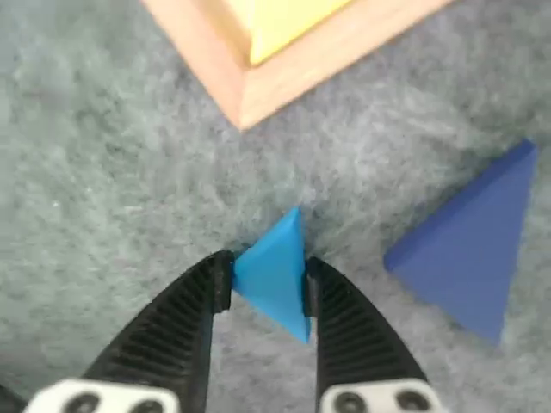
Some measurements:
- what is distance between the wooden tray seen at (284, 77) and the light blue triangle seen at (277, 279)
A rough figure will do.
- 57 mm
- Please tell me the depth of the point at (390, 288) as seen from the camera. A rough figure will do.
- 130 mm
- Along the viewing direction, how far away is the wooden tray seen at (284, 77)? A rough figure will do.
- 91 mm
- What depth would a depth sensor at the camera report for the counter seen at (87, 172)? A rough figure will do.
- 116 mm
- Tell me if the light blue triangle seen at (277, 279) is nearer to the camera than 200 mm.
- Yes
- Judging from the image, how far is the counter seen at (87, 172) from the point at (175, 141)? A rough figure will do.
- 30 mm
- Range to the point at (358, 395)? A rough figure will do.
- 74 mm
